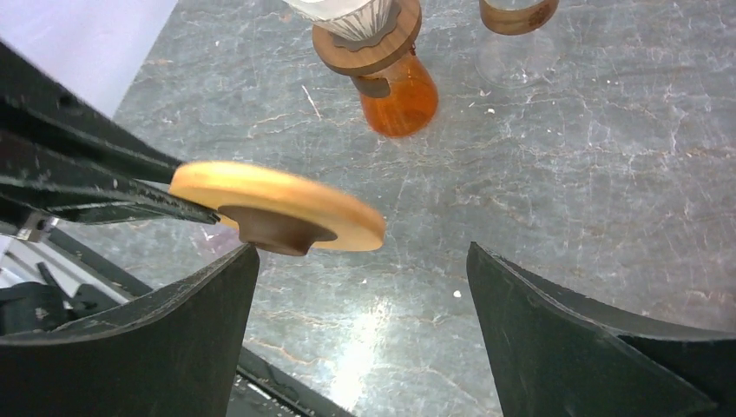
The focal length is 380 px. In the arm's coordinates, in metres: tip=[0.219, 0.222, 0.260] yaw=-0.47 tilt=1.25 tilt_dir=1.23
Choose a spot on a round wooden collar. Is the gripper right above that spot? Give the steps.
Round wooden collar: at (290, 213)
Where the gripper would land: (450, 304)
Offset right in the image ≈ -0.039 m
Offset up in the image ≈ 0.023 m
Image right, in the arm's axes = (cos(yaw), sin(yaw)) = (cos(-0.47), sin(-0.47)) = (0.892, -0.453)
Image up, in the arm's axes = (-sin(yaw), cos(yaw)) = (0.453, 0.892)
Move = offset right * image right + offset up * image up = -0.039 * (0.892, -0.453) + 0.023 * (0.453, 0.892) = (-0.024, 0.038) m
Target = tip + move = (0.219, 0.222) + (-0.024, 0.038) = (0.195, 0.260) m
Distance to move = sqrt((-0.024)^2 + 0.038^2) = 0.045 m
Lined up (within 0.02 m)? 0.045 >= 0.02, so no
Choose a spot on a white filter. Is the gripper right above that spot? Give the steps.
White filter: at (353, 17)
Where the gripper would land: (450, 304)
Offset right in the image ≈ -0.028 m
Offset up in the image ≈ 0.191 m
Image right, in the arm's axes = (cos(yaw), sin(yaw)) = (cos(-0.47), sin(-0.47)) = (0.892, -0.453)
Image up, in the arm's axes = (-sin(yaw), cos(yaw)) = (0.453, 0.892)
Move = offset right * image right + offset up * image up = -0.028 * (0.892, -0.453) + 0.191 * (0.453, 0.892) = (0.062, 0.183) m
Target = tip + move = (0.219, 0.222) + (0.062, 0.183) = (0.281, 0.405) m
Distance to move = sqrt(0.062^2 + 0.183^2) = 0.193 m
Lined up (within 0.02 m)? 0.193 >= 0.02, so no
